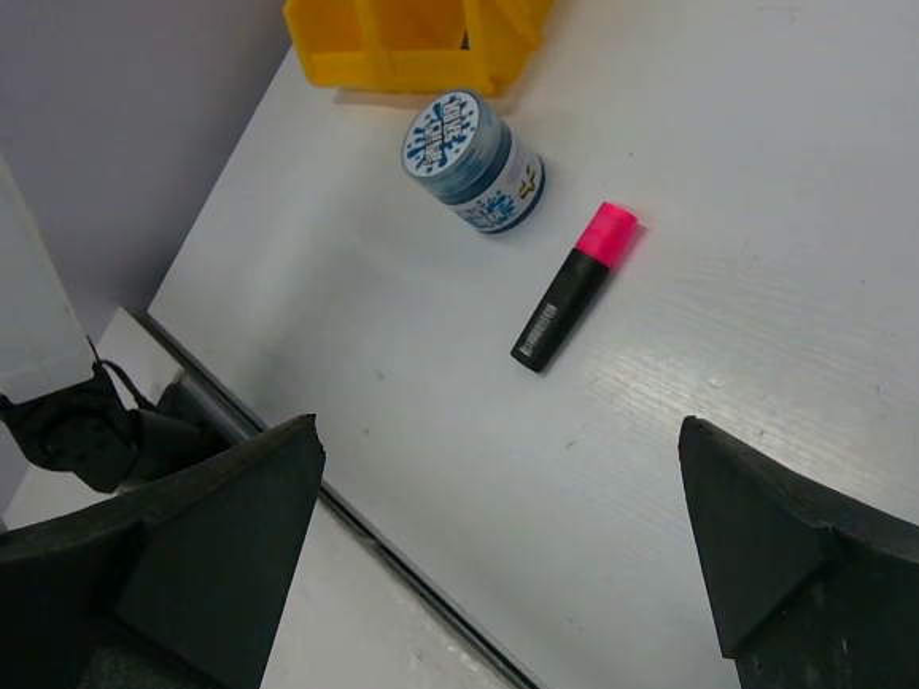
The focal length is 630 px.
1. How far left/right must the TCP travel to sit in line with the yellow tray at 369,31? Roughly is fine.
From here, 12 centimeters left.
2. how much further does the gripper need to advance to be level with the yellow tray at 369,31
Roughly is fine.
Roughly 42 centimeters.
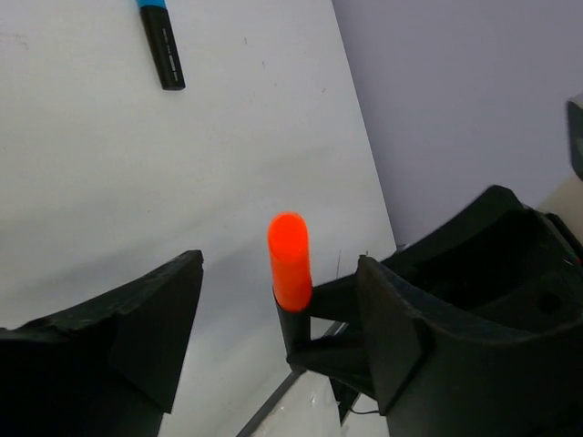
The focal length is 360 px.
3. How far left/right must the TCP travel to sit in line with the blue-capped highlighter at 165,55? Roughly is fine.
From here, 11 centimeters left.
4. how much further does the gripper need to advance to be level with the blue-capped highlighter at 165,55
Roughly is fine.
Roughly 25 centimeters.
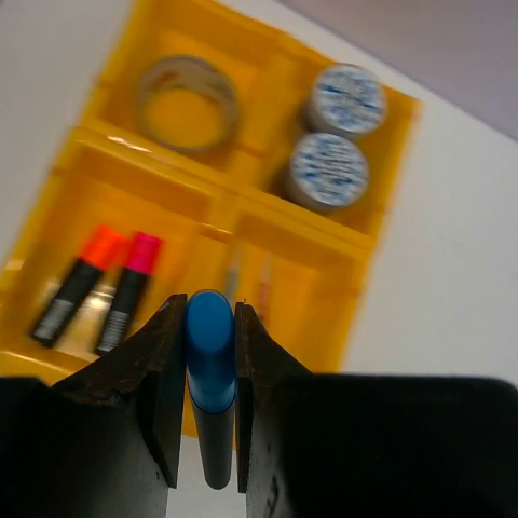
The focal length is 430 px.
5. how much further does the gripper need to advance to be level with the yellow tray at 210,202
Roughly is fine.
Roughly 14 centimeters.
